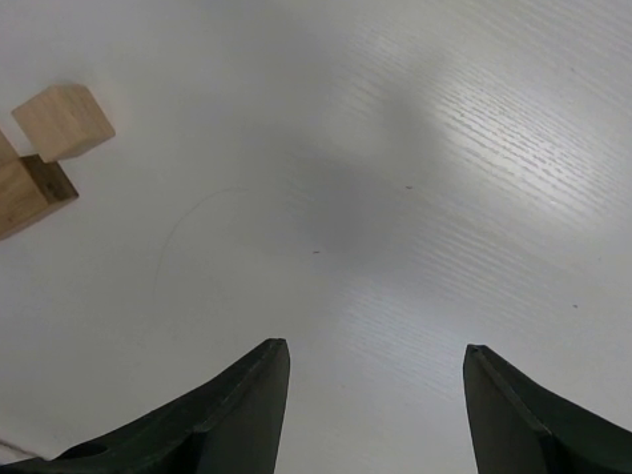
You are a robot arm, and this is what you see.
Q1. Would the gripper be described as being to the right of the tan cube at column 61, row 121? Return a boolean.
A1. True

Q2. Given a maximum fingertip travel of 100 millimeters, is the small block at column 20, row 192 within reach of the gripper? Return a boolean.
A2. False

